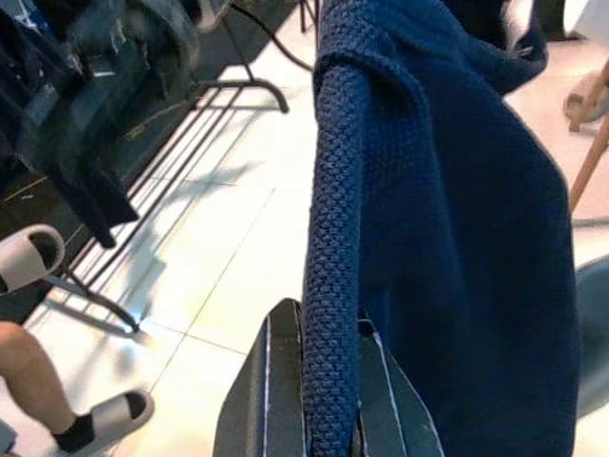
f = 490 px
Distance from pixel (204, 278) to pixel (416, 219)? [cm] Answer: roughly 115.2 cm
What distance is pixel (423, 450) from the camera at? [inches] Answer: roughly 2.6 in
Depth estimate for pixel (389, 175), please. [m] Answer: roughly 0.098 m
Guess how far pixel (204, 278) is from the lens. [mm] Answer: roughly 1217 mm
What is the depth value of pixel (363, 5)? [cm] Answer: roughly 9.1 cm
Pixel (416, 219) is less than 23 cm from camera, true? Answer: yes
